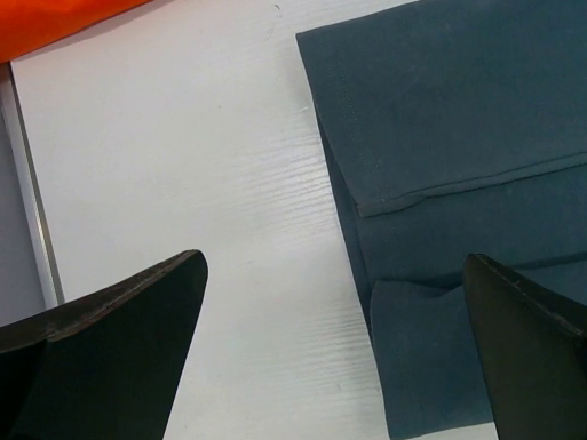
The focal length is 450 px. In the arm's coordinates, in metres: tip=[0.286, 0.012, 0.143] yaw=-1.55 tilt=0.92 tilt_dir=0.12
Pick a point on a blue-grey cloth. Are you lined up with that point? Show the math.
Blue-grey cloth: at (526, 120)
Going straight down, the gripper lands at: (366, 244)
Offset right in the image ≈ 0.093 m
Offset up in the image ≈ 0.073 m
Image right, in the arm's axes = (cos(yaw), sin(yaw)) = (cos(-1.55), sin(-1.55)) = (0.021, -1.000)
Image up, in the arm's axes = (-sin(yaw), cos(yaw)) = (1.000, 0.021)
Move = offset right × image right + offset up × image up = 0.093 × (0.021, -1.000) + 0.073 × (1.000, 0.021) = (0.075, -0.091) m
Goal = tip + move = (0.286, 0.012) + (0.075, -0.091) = (0.361, -0.079) m
Length of the move = √(0.075² + (-0.091)²) = 0.118 m
Lined up (within 0.02 m)? 0.118 ≥ 0.02, so no
